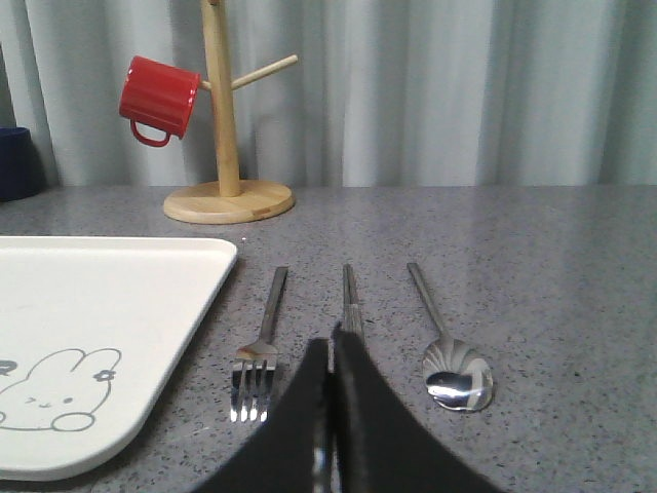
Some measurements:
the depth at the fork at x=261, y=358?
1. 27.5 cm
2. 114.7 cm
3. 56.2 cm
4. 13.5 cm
1
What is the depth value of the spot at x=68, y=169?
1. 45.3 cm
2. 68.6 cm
2
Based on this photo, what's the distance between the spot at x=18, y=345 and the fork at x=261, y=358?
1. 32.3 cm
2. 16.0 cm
2
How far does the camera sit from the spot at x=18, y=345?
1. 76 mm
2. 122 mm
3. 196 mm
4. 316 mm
4
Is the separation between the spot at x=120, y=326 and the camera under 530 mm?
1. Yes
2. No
1
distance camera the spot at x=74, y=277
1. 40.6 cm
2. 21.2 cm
1
